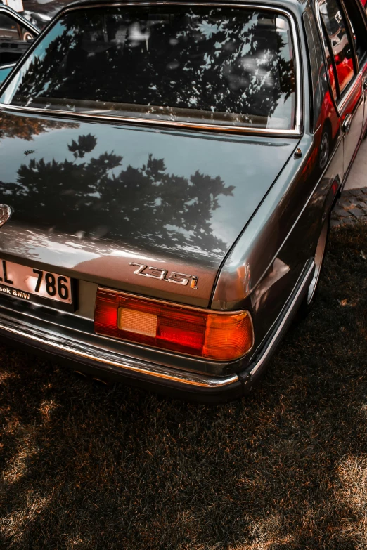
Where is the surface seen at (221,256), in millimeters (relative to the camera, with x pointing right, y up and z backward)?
(126, 61, -1585)

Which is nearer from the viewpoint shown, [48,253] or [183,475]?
[48,253]

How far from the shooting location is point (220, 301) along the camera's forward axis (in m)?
1.56

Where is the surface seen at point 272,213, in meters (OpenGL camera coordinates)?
(0.33, 0.23, -1.76)

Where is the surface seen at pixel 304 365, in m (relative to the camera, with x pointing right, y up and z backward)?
(0.68, -0.51, -2.67)

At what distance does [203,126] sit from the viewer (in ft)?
7.27

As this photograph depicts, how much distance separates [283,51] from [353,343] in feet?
5.44

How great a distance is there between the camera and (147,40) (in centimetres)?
254

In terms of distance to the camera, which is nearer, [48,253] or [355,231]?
[48,253]

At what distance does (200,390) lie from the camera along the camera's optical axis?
5.60 ft

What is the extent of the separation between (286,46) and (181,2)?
643 mm

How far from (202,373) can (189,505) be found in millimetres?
688

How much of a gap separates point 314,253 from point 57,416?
157 cm

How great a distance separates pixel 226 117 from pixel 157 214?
0.77 m

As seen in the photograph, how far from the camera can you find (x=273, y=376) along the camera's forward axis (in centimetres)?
261

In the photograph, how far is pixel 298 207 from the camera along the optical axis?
2012mm

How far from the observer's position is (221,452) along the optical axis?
2.23 meters

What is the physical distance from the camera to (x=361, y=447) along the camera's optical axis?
2242mm

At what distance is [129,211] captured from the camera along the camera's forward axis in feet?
5.85

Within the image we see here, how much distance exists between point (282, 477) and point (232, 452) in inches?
9.9

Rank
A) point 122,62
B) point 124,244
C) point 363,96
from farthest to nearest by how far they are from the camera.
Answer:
point 363,96 → point 122,62 → point 124,244

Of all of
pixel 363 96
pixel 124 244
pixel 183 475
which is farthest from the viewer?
pixel 363 96
